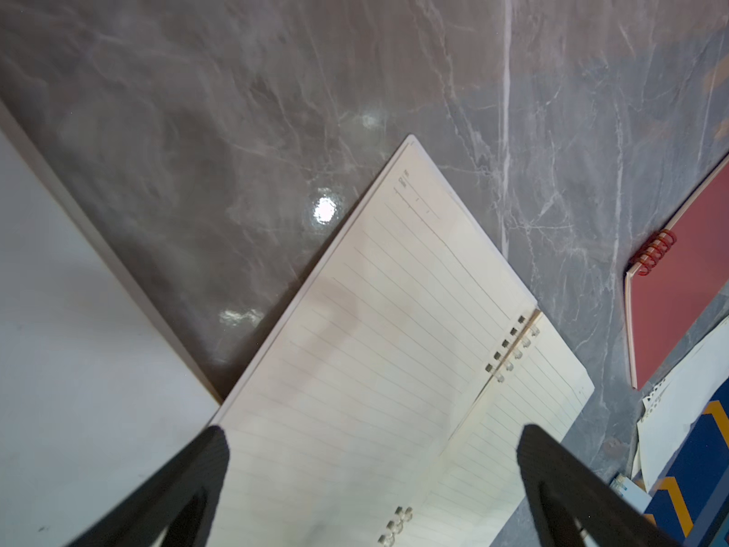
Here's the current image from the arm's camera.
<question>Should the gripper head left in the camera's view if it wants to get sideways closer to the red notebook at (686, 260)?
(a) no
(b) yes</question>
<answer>a</answer>
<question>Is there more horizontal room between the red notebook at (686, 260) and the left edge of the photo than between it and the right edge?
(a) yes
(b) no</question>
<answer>a</answer>
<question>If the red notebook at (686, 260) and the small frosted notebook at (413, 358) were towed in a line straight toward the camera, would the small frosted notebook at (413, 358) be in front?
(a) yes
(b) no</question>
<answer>a</answer>
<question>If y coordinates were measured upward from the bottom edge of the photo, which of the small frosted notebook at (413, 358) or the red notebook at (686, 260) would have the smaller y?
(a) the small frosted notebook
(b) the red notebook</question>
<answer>a</answer>
